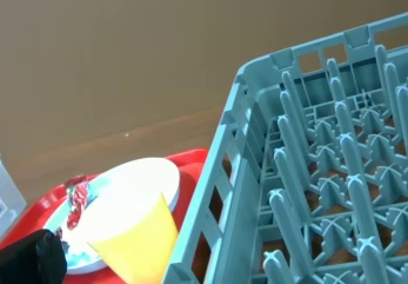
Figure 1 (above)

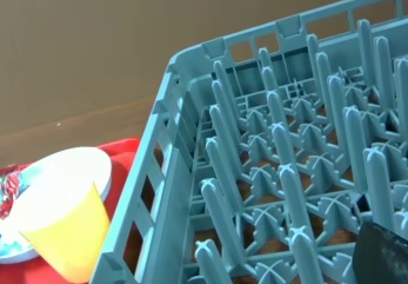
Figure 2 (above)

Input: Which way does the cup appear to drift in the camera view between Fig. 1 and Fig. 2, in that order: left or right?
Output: Left.
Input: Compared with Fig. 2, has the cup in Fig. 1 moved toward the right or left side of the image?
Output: Right.
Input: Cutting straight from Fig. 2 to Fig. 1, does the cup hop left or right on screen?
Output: Right.
